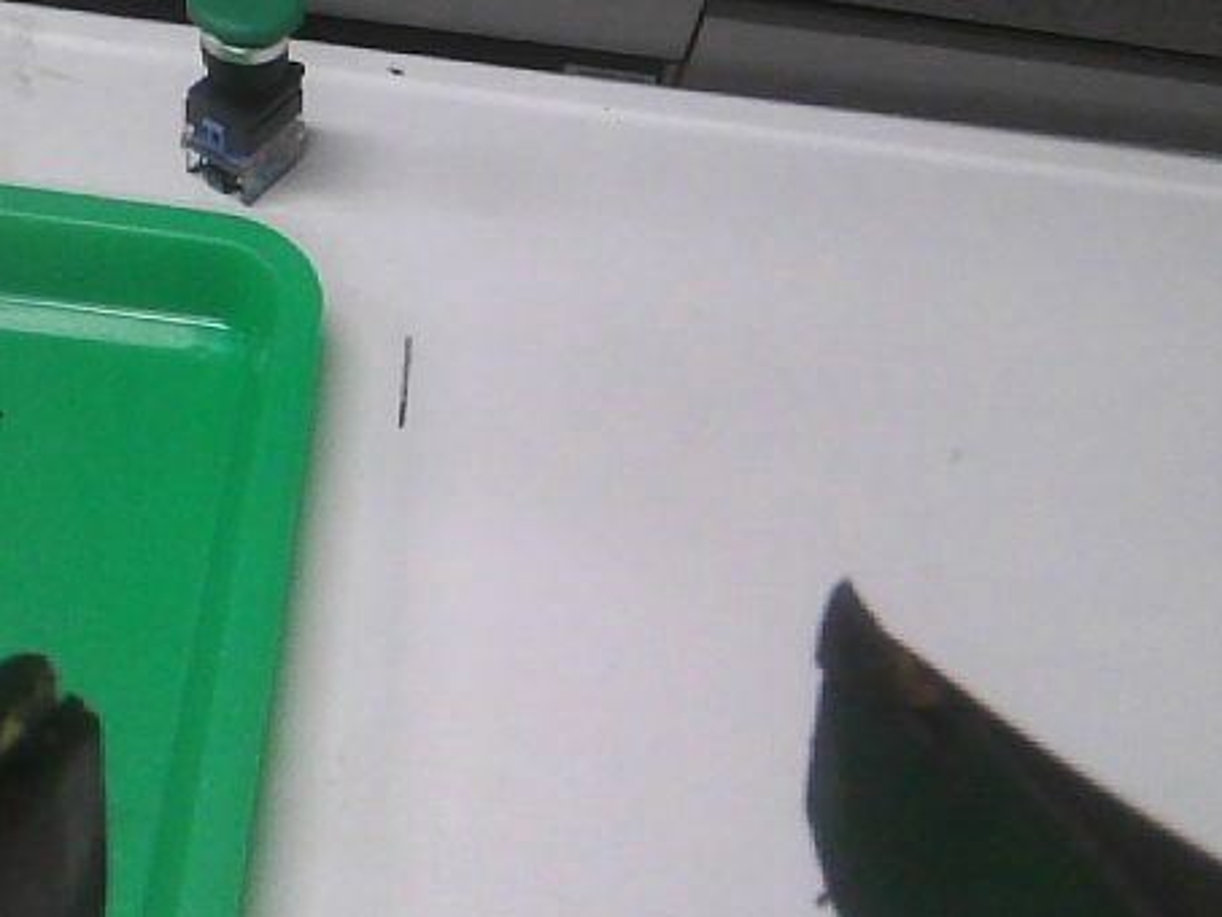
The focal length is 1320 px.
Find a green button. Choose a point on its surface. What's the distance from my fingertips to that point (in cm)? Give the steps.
Where the fingertips would meet: pixel (455, 742), depth ≈ 11.7 cm
Green button: pixel (246, 4), depth ≈ 42.9 cm
Ahead = object depth - fingertip depth = 42.9 - 11.7 = 31.2 cm
Right of the fingertips ≈ -5.9 cm
Down from the fingertips ≈ -15.3 cm
Total distance = sqrt(ahead^2 + right^2 + down^2) = sqrt(31.2^2 + (-5.9)^2 + (-15.3)^2) = 35.2 cm
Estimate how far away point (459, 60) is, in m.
0.547
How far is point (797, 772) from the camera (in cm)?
37.3
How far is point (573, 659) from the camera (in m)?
0.384
